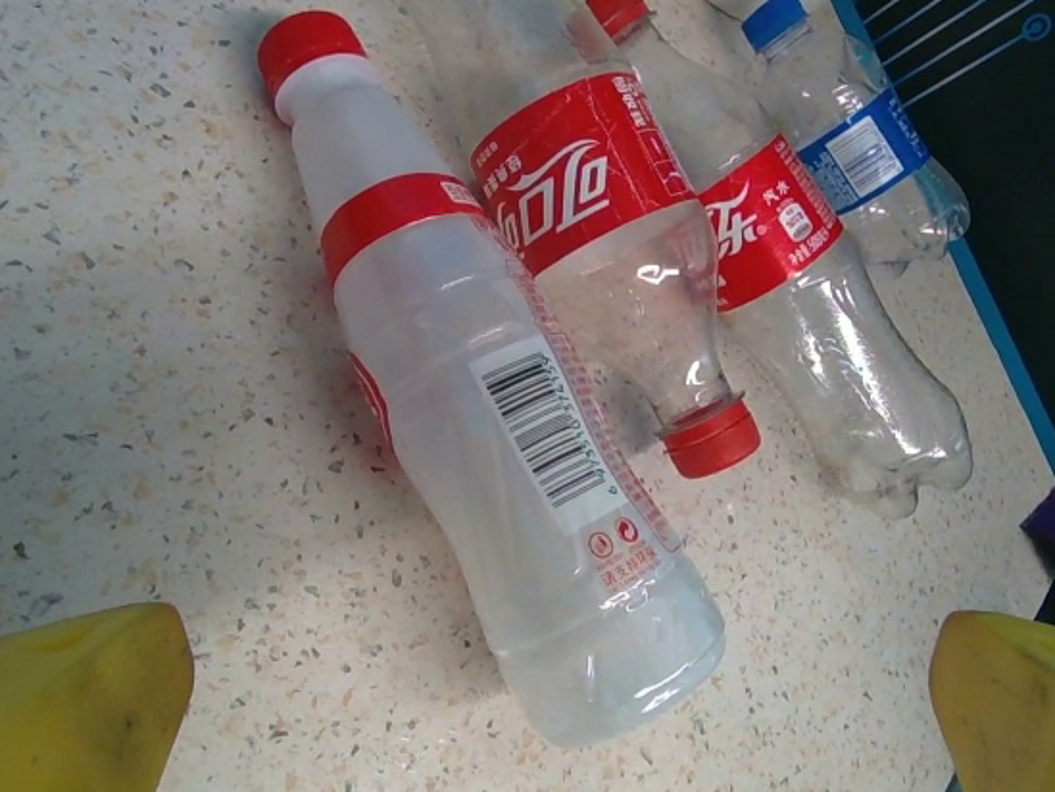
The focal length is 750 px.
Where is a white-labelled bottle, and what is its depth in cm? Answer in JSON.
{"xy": [600, 621], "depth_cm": 16.6}
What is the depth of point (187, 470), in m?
0.18
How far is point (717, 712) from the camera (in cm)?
25.5
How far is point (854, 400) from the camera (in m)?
0.30
